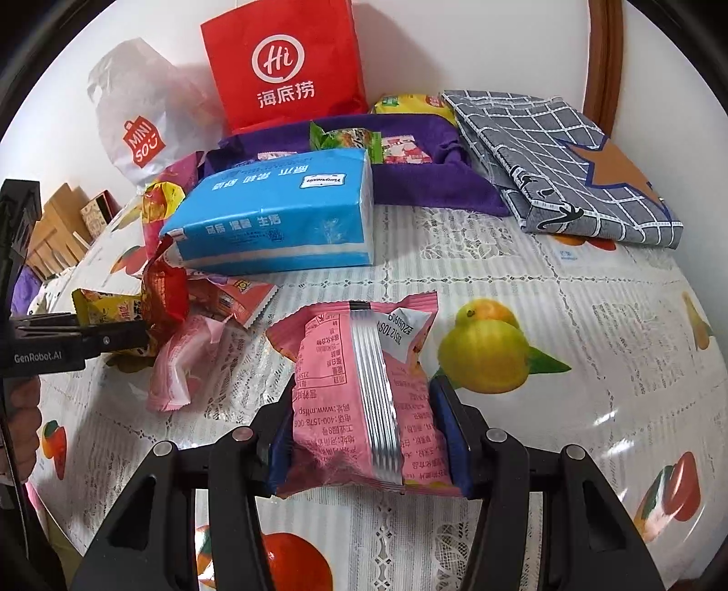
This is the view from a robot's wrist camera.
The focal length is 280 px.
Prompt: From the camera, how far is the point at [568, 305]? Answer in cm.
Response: 15.3 centimeters

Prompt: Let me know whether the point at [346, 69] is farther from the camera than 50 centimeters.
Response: no

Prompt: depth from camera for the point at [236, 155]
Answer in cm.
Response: 35.3 centimeters

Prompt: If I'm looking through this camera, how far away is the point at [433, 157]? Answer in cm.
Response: 25.5 centimeters

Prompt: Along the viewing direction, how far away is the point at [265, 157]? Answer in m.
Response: 0.292 meters

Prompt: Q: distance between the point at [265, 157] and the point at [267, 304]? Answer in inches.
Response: 8.8 inches

